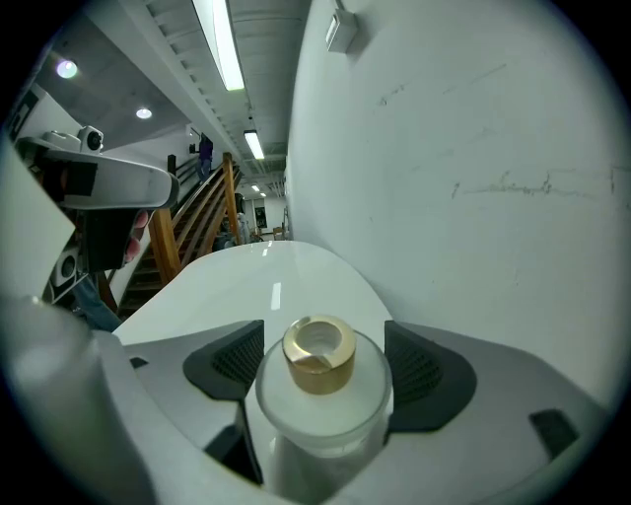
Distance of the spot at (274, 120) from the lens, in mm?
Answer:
roughly 2035 millimetres
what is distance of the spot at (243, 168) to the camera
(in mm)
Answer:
roughly 3165 millimetres
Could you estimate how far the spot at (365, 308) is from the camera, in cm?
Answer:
roughly 23.2 centimetres
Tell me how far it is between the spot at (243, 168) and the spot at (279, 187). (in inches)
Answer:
roughly 40.9 inches
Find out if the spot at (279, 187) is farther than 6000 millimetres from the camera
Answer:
no
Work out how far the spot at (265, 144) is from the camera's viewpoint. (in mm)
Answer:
roughly 2818 millimetres
